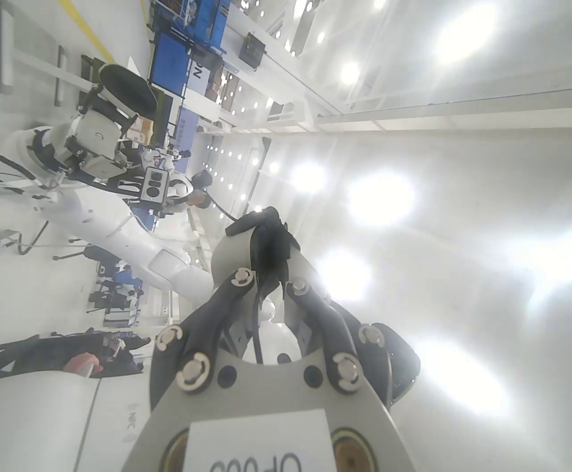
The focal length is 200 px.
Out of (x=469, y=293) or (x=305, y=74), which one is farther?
(x=305, y=74)

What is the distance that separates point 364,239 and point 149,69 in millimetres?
5929

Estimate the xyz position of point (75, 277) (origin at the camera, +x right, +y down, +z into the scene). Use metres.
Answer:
(-2.981, 0.645, 2.978)

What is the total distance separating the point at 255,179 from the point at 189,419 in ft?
22.991

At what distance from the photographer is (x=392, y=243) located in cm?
399.5

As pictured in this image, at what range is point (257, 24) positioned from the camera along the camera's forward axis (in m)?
4.750

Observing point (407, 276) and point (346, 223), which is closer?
point (407, 276)

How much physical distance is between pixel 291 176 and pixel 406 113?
9.700ft

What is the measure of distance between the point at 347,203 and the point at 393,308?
7.904 feet

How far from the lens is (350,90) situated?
4.735 meters

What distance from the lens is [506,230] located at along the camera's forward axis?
9.247 ft

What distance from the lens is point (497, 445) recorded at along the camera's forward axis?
2.611 metres

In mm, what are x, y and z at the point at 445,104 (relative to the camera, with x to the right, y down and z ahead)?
(2865, -2191, 3353)

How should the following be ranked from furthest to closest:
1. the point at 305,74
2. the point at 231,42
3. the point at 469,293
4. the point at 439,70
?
the point at 305,74 → the point at 231,42 → the point at 439,70 → the point at 469,293

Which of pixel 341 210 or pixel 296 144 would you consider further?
pixel 296 144

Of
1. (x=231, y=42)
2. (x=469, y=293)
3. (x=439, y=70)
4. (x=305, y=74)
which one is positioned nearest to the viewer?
(x=469, y=293)

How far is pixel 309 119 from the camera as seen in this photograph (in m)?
5.420

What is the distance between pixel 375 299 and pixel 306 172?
3638 millimetres

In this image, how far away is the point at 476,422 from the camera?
9.089 ft

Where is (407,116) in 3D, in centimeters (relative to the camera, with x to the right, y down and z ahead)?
(249.4, -221.3, 374.7)

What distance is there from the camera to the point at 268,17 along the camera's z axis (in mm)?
4696

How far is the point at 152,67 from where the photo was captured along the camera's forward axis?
4.277 meters

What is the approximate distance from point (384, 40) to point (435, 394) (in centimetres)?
657.5
